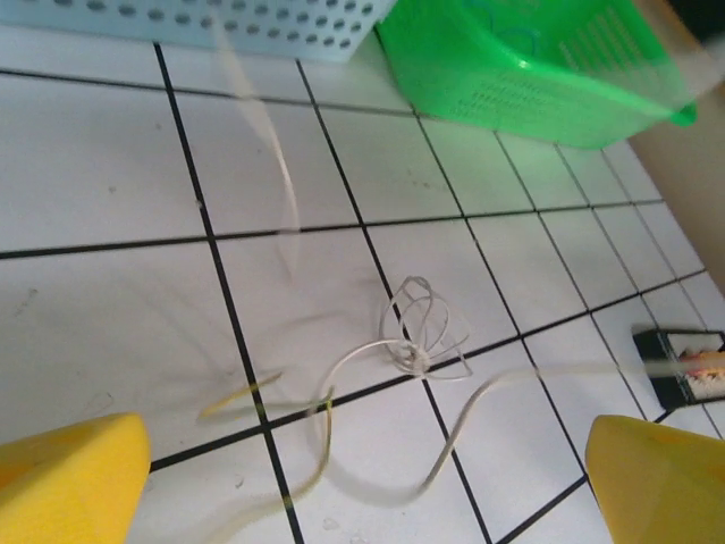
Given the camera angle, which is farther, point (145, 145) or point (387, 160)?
point (387, 160)

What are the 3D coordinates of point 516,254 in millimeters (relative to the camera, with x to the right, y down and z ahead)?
(126, -14, 366)

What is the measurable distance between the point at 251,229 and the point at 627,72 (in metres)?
0.51

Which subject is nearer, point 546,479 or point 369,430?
point 369,430

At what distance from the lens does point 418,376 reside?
0.26 m

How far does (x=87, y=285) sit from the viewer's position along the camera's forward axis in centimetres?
19.5

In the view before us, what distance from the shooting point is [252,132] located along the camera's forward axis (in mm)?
281

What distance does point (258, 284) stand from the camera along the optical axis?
23.8 centimetres

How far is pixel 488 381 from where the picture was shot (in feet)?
0.95

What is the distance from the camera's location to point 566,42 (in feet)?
1.90

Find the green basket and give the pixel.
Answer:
(532, 67)

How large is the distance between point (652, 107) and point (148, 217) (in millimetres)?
425

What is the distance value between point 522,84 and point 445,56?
0.228 ft

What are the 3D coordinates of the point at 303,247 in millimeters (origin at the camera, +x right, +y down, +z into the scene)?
(-35, -15, 263)

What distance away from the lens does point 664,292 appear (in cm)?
47.1

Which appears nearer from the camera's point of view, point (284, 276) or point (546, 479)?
point (284, 276)

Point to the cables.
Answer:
(419, 357)

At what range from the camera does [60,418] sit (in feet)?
0.56

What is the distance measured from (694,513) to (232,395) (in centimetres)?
17.9

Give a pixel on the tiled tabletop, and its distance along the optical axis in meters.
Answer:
(101, 169), 0.221 meters
